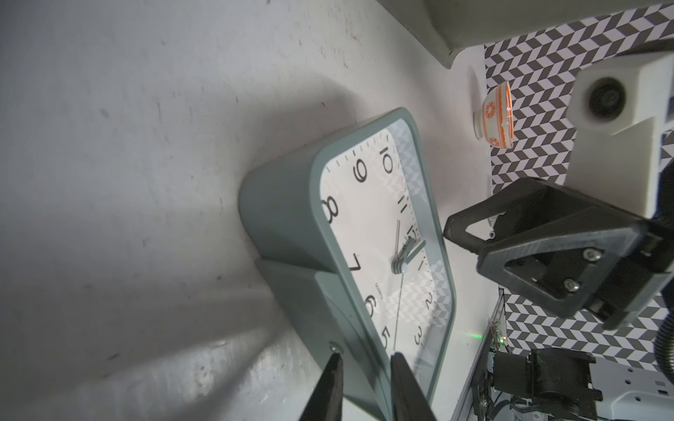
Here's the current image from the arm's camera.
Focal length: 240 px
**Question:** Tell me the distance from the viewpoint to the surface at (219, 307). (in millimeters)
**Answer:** approx. 88mm

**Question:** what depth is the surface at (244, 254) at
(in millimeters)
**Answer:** approx. 95mm

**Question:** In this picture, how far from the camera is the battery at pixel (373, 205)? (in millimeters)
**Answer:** not in frame

